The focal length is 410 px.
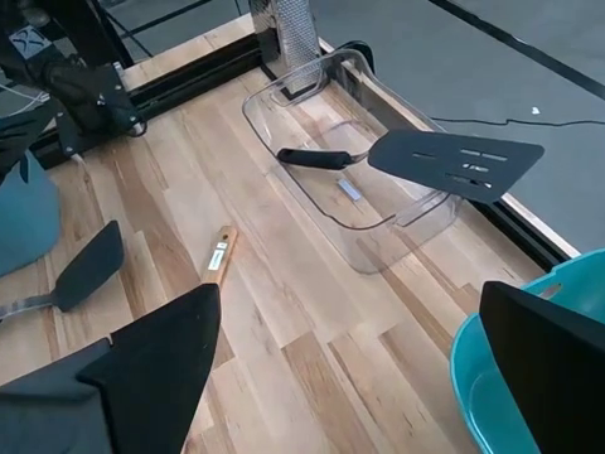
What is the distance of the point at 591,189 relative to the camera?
4.651 ft

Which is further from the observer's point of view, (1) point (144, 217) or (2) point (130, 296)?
(1) point (144, 217)

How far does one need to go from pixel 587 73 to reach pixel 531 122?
0.430 meters

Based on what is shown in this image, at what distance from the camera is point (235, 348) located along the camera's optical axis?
437 millimetres

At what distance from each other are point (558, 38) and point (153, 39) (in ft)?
7.885

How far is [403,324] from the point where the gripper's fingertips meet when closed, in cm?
33.0

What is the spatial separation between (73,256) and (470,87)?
1.842 m

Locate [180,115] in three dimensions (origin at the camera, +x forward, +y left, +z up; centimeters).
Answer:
(69.8, 20.5, 18.9)

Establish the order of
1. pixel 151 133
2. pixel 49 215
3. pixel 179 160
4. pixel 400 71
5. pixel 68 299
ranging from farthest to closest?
pixel 400 71 → pixel 151 133 → pixel 179 160 → pixel 49 215 → pixel 68 299

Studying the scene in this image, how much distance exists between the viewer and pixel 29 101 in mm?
2428

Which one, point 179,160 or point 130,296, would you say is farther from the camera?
point 179,160

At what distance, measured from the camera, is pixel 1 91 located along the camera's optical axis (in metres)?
2.549

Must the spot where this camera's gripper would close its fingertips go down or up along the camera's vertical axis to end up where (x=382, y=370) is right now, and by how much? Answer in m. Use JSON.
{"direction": "down", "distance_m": 0.121}

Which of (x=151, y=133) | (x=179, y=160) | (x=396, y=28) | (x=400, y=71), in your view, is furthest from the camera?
(x=396, y=28)

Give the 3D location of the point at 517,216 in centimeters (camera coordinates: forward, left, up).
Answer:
(43.7, -23.5, 1.2)

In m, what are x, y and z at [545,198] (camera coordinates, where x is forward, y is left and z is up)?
(1.439, -0.880, 0.103)

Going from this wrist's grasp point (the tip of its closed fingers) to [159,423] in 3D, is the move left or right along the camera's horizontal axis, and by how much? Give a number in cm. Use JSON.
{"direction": "left", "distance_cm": 4.1}

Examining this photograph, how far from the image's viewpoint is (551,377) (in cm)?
7.8

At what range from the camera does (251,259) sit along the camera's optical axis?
0.500 m

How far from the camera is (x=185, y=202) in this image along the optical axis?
1.891 ft

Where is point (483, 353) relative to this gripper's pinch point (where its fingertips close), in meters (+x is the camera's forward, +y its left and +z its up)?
(0.233, -0.139, -0.090)

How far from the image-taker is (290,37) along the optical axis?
587mm

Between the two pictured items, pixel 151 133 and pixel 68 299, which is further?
pixel 151 133

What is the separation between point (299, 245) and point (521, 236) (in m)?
0.248

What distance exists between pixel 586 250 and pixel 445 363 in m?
1.208

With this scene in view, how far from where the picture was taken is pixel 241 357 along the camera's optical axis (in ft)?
1.411

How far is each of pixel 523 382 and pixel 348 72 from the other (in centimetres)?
61.7
